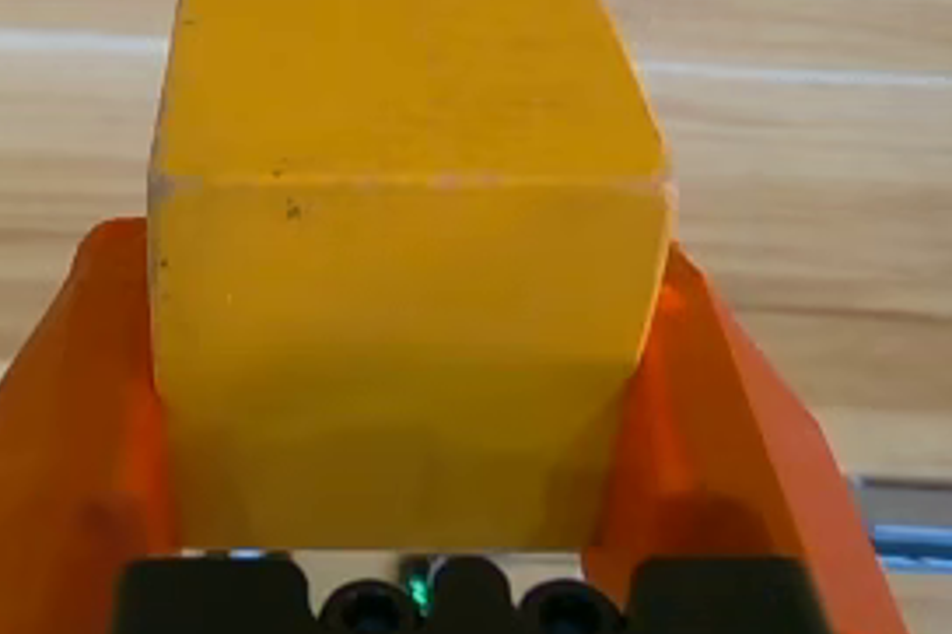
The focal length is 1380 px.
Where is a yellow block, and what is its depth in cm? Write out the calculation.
Position in the image: (411, 197)
Opposite edges: (152, 250), (663, 250)
Apparent span = 663 - 152 = 511 px
True span: about 3.9 cm
Depth = focal length * true span / apparent span = 1380 * 3.9 / 511 = 10.5 cm
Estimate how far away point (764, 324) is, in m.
0.31
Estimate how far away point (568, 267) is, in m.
0.11
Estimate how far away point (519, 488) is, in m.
0.12
